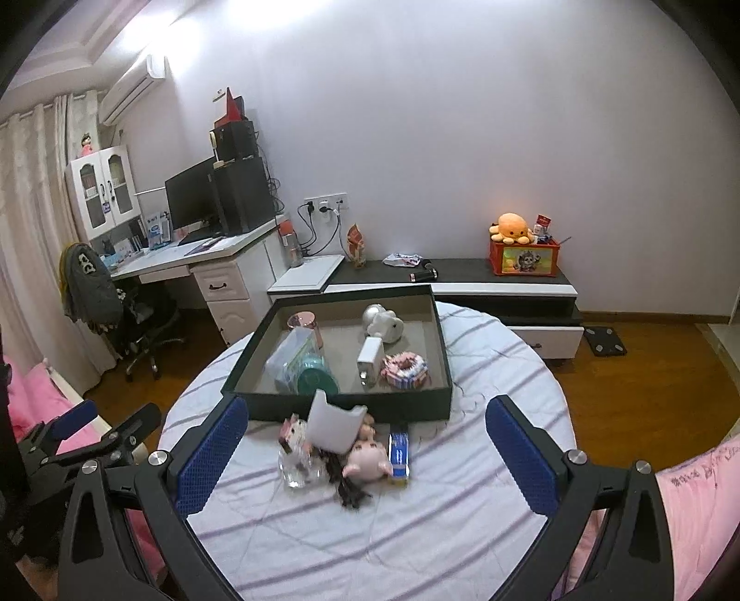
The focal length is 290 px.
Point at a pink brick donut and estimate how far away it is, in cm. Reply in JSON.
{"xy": [406, 370], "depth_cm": 35.1}
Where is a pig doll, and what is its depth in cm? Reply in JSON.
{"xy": [368, 459], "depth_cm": 24.3}
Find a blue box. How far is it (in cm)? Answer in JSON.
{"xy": [399, 451], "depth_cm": 26.7}
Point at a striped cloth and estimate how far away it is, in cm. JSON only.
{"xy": [416, 509], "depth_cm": 21.9}
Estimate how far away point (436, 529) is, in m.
0.20
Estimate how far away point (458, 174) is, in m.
1.21
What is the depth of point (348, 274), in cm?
144.6
